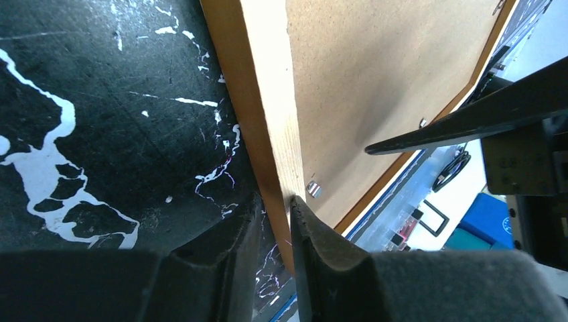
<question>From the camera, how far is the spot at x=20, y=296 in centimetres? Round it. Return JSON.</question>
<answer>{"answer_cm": 3}</answer>
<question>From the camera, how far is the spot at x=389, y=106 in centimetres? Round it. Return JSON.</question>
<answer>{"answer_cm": 21}</answer>
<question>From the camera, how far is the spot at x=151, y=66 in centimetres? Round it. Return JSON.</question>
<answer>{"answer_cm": 8}</answer>
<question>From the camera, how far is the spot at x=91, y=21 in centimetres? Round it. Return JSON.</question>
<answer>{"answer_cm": 7}</answer>
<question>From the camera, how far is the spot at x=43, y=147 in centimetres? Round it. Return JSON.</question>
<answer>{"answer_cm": 7}</answer>
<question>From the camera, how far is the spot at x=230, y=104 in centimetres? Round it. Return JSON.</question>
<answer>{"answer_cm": 11}</answer>
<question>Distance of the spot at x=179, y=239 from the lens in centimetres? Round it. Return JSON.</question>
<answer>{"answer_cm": 13}</answer>
